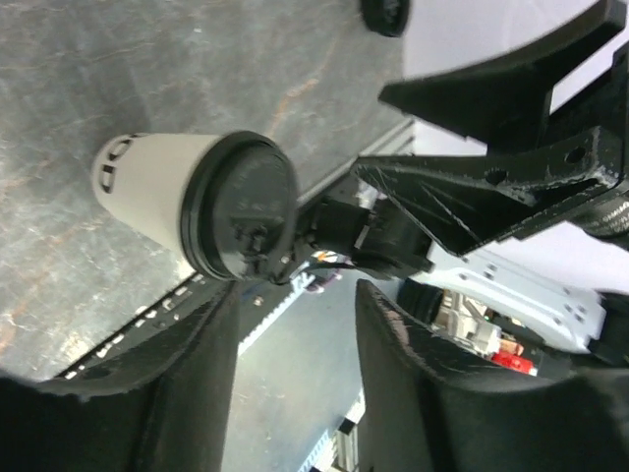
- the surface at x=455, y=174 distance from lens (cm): 20.4
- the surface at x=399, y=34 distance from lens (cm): 54.9
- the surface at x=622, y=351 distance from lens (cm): 43.5
